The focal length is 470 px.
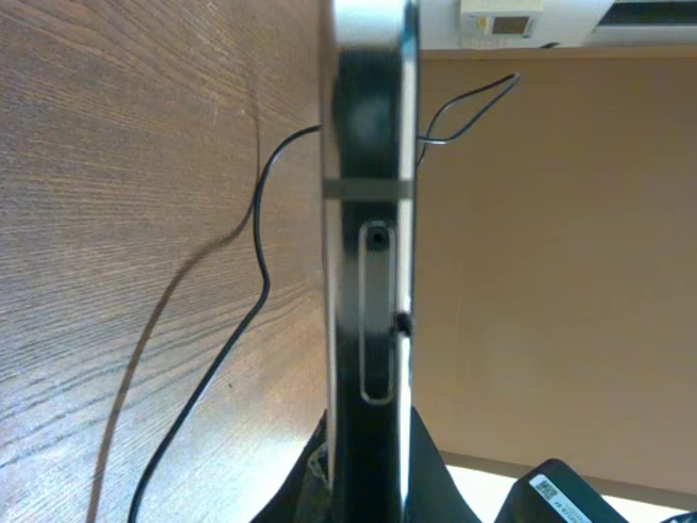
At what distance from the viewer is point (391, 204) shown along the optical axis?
0.057m

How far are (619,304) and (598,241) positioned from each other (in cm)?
12.0

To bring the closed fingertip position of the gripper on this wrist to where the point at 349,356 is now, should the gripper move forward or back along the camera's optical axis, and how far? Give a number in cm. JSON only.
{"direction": "back", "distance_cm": 3.5}

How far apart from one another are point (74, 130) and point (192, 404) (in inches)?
6.98

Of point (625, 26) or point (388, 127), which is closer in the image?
point (388, 127)

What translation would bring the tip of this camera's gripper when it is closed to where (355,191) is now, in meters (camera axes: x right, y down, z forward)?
(-0.005, -0.042, -0.038)

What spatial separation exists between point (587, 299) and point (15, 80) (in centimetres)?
86.9

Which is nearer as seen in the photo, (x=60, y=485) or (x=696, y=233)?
(x=60, y=485)

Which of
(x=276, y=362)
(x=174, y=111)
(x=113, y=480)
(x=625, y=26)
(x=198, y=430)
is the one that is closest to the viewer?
(x=113, y=480)

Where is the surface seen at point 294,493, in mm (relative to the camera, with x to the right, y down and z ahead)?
(-7, 30, 61)

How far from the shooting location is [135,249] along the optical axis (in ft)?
0.791

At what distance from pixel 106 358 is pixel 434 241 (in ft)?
2.360

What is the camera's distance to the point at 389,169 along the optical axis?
0.056 m

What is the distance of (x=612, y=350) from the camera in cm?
83.0

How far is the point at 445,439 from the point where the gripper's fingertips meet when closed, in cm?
91.4

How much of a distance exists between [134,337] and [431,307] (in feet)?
2.337

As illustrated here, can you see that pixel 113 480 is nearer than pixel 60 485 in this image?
No

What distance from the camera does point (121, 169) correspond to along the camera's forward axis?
227 millimetres

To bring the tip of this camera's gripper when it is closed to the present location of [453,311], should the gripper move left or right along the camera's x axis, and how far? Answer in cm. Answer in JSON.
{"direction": "right", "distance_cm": 19.7}

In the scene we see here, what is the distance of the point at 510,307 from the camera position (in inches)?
34.04

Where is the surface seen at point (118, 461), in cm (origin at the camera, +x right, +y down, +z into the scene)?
(-11.3, 9.9, 23.9)

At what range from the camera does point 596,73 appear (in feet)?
2.571

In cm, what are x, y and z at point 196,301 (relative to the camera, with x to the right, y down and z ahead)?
(-9.4, 2.5, 30.0)

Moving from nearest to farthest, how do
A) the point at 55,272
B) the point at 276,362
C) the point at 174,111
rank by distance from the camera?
the point at 55,272 < the point at 174,111 < the point at 276,362

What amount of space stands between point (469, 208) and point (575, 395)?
0.406 metres

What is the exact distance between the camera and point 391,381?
0.060 m

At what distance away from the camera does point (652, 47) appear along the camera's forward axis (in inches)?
29.89
